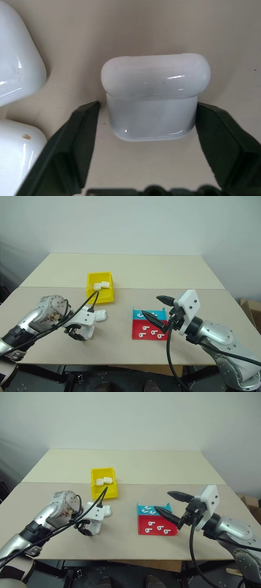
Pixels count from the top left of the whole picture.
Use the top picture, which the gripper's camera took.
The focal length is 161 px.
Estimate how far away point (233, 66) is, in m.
0.090
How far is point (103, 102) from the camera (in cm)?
9.6
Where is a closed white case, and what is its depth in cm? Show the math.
Position in the image: (155, 98)
Opposite edges: (106, 100), (197, 95)
Apparent span = √((197 - 106)² + (100 - 95)²) = 91 px
Real span ≈ 4.6 cm
Distance = focal length · real span / apparent span = 161 · 4.6 / 91 = 8.1 cm
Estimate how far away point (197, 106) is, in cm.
9.2
